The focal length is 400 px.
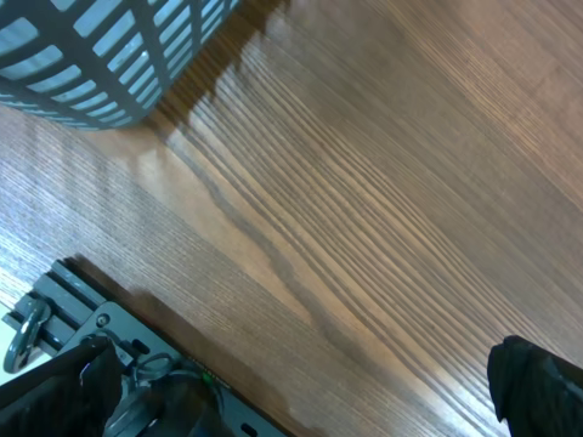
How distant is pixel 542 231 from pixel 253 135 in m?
0.31

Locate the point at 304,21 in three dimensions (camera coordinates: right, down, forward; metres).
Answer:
(0.012, -0.184, 0.367)

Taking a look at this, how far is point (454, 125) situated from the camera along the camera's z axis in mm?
382

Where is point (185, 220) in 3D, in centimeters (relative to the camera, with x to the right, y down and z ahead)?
(-9.2, 0.2, 34.8)

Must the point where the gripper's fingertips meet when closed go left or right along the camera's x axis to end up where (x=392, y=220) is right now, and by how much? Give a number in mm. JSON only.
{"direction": "right", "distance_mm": 93}

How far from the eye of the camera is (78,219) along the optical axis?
1.108 feet

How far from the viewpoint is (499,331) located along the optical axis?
1.250 ft

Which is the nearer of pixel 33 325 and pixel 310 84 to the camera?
pixel 33 325

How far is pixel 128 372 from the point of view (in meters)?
0.31

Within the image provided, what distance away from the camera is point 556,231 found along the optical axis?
393mm

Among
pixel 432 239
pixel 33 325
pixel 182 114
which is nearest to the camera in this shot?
pixel 33 325

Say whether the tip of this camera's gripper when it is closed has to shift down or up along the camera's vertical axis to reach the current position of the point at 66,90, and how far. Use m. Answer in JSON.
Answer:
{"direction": "up", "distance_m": 0.096}

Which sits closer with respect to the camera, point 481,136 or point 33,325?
point 33,325

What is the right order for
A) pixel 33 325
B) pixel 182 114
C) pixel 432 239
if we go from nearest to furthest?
pixel 33 325 < pixel 182 114 < pixel 432 239

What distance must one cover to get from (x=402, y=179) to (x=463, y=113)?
0.09 m

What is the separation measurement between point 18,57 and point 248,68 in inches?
9.03

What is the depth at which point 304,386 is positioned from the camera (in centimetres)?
35.7

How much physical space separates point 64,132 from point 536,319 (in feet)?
1.56

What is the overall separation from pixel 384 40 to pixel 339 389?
333 millimetres

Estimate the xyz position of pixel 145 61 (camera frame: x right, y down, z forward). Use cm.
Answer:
(-8.5, -9.2, 23.4)

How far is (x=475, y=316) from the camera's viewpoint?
37.8 cm

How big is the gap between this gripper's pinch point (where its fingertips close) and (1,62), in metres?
0.15

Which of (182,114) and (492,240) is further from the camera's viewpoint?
(492,240)

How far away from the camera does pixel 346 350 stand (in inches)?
14.26

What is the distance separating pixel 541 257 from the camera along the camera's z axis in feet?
1.28

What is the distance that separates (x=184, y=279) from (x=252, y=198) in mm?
92

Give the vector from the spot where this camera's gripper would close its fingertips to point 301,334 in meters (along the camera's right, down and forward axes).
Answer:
(0.006, 0.071, 0.263)
